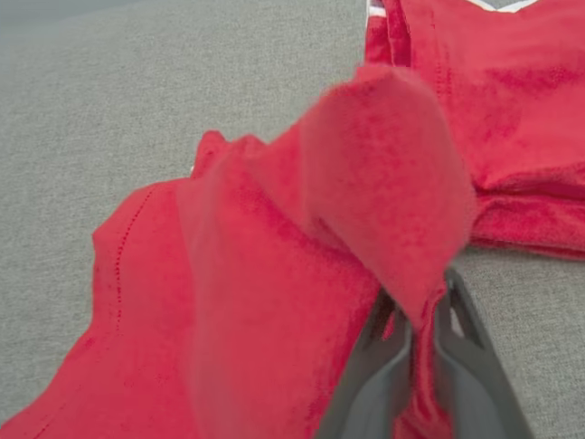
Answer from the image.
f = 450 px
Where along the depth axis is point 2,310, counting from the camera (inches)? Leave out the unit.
10.4

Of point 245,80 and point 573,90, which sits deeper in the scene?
point 245,80

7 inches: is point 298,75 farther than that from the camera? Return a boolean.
true

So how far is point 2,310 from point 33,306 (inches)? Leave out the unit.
0.7

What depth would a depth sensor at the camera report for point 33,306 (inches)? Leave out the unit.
10.2

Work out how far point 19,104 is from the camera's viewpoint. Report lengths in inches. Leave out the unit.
14.3

